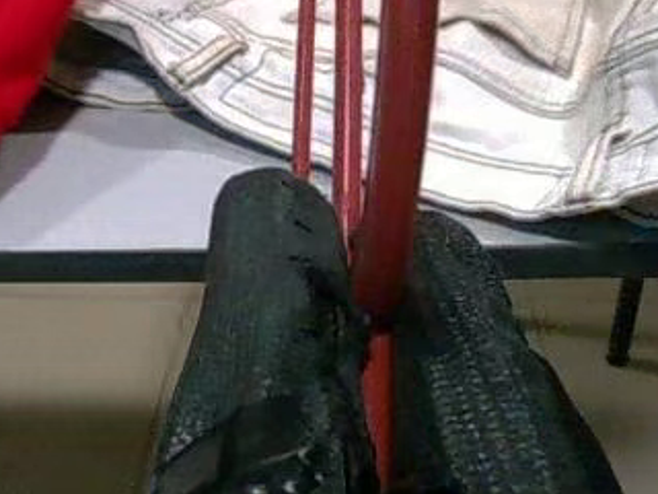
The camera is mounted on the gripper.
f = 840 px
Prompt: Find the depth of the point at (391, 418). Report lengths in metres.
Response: Approx. 0.067 metres.

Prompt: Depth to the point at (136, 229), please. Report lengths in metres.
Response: Approx. 0.303 metres.

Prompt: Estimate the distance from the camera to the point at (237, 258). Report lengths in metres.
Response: Approx. 0.073 metres.

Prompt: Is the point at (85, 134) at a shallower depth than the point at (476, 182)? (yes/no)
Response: No.

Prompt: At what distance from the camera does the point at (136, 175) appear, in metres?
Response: Approx. 0.333 metres.

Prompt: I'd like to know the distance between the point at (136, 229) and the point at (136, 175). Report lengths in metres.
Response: Approx. 0.038 metres.

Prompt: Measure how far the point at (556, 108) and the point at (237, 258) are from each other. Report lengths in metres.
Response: Approx. 0.295 metres.

